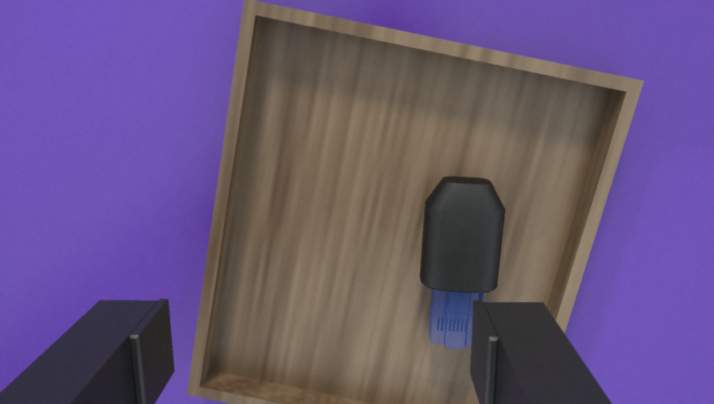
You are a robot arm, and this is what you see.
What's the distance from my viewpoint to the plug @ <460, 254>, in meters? 0.139
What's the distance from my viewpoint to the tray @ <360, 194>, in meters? 0.150
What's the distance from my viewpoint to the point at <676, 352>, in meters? 0.160
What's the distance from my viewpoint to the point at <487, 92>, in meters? 0.143
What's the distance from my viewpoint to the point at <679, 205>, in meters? 0.150
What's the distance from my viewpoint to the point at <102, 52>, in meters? 0.148
